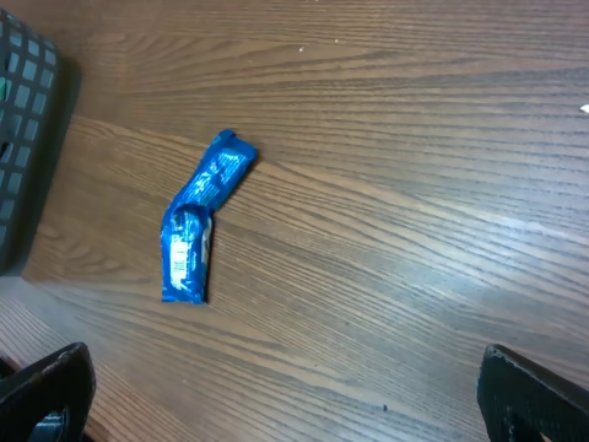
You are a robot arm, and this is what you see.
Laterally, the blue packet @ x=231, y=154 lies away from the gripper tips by 0.054 meters to the left.
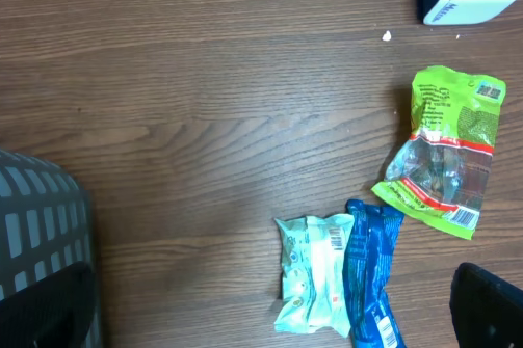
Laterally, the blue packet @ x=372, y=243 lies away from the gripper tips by 0.110 meters to the right.
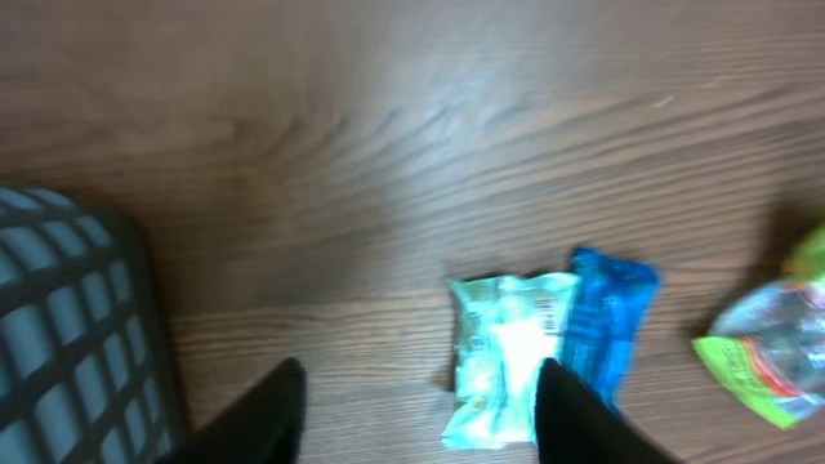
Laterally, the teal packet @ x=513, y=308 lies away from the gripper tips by 0.064 meters to the right.
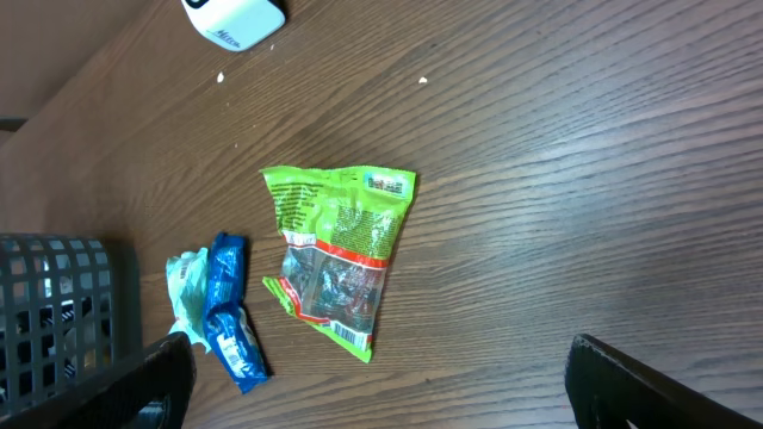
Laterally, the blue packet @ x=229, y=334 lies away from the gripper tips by 0.173 meters to the left.
